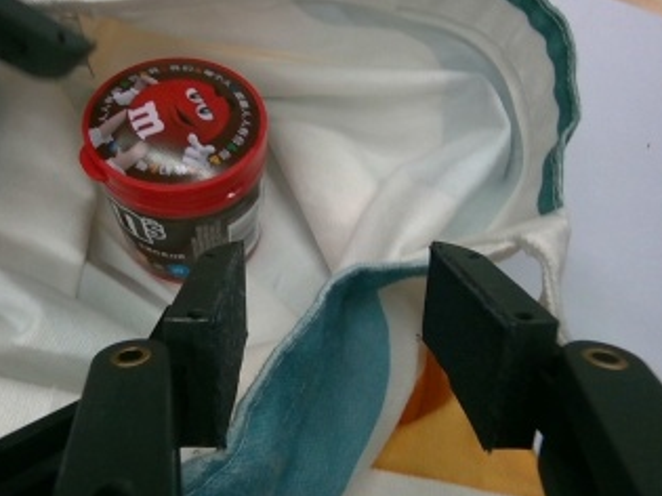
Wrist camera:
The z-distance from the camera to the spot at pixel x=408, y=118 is 227 millimeters.
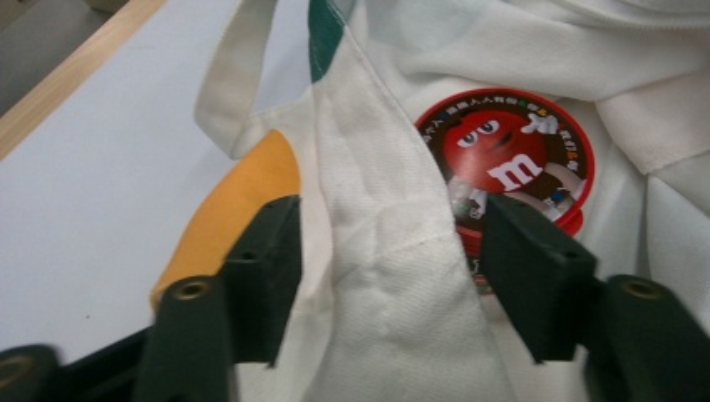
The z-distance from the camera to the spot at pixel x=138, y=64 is 319 millimeters.
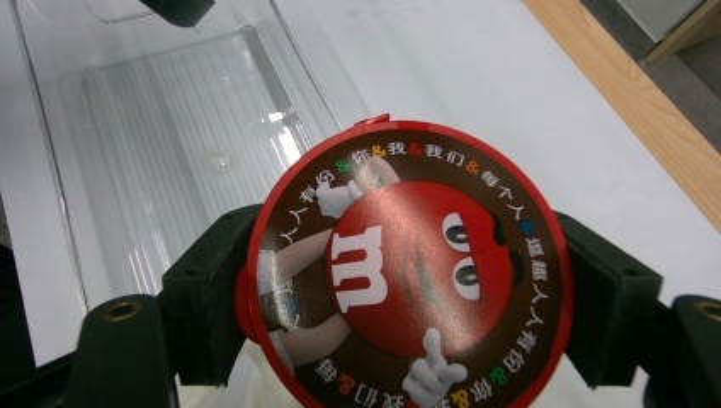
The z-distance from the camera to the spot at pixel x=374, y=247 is 73 millimeters.
